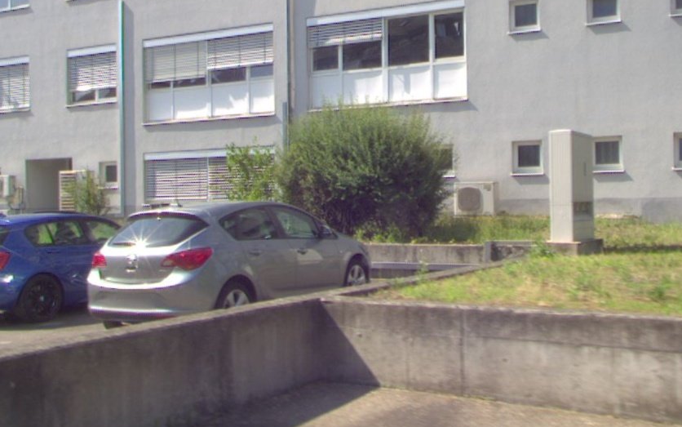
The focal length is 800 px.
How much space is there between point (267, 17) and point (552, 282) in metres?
14.5

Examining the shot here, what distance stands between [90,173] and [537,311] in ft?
63.0

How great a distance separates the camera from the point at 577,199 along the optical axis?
37.5 ft

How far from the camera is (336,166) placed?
14.1 metres

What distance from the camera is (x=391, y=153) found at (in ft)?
46.3

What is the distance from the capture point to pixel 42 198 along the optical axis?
2509 centimetres

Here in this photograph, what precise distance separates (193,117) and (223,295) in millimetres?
14215

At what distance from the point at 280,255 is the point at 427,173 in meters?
5.83

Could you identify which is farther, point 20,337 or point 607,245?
point 607,245

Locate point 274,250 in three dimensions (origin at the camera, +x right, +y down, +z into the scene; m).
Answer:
(-0.77, 0.41, 9.33)

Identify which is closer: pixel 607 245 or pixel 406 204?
pixel 607 245

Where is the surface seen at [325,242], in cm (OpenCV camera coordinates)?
(-19, 35, 1032)

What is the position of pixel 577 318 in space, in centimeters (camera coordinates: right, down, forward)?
(160, 67, 543)

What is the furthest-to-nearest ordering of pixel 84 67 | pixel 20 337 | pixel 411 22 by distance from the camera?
pixel 84 67 > pixel 411 22 > pixel 20 337

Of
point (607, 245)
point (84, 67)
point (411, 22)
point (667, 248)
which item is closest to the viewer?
point (667, 248)

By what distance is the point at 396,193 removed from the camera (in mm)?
14239

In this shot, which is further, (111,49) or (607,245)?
(111,49)

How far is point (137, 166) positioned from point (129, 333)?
1400 centimetres

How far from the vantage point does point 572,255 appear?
11.1 metres

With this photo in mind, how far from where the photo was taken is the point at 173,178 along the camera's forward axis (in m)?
22.2

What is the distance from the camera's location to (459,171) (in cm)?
1853

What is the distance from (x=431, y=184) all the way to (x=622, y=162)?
5.19 metres

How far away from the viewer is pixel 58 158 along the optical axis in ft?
84.2
